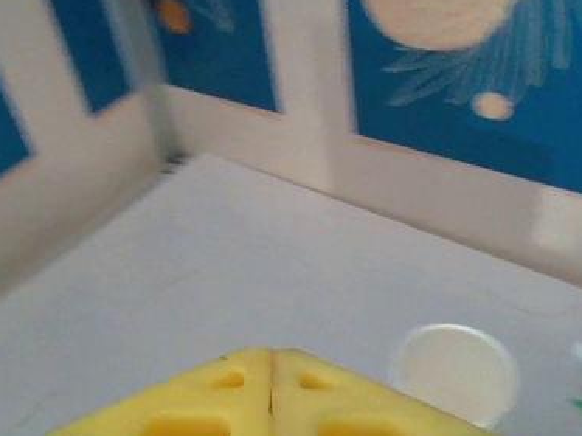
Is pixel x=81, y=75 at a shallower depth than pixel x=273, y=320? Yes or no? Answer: No
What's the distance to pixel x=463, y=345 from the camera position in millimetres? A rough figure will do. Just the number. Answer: 487
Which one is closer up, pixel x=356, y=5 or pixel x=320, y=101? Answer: pixel x=356, y=5
